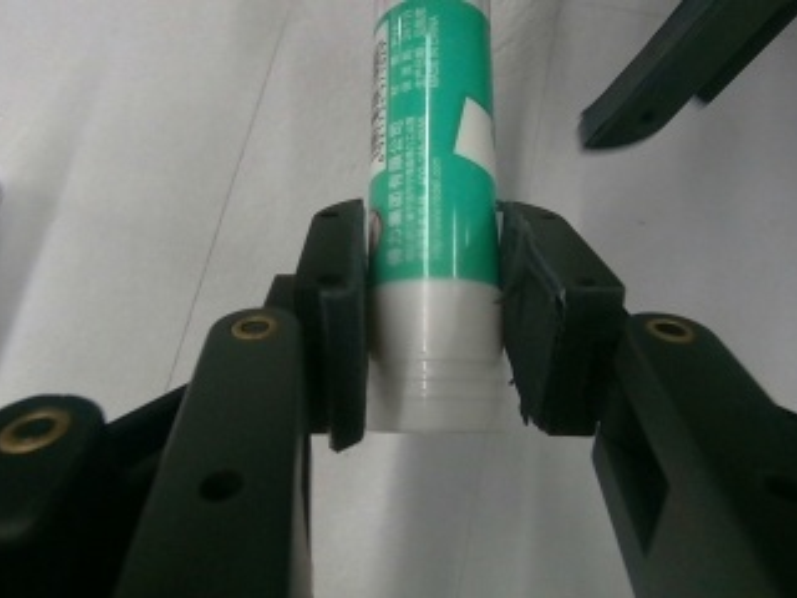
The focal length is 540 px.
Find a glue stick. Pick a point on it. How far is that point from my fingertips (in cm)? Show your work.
Where the fingertips would meet: pixel (420, 275), depth ~ 10.8 cm
Glue stick: pixel (434, 235), depth ~ 8.6 cm
Ahead = object depth - fingertip depth = 8.6 - 10.8 = -2.2 cm
Right of the fingertips ~ 0.1 cm
Down from the fingertips ~ -0.5 cm
Straight-line distance = sqrt(ahead**2 + right**2 + down**2) = sqrt((-2.2)**2 + 0.1**2 + (-0.5)**2) = 2.3 cm
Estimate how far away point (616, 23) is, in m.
0.18
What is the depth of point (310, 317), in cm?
7.8
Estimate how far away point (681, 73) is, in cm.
9.3
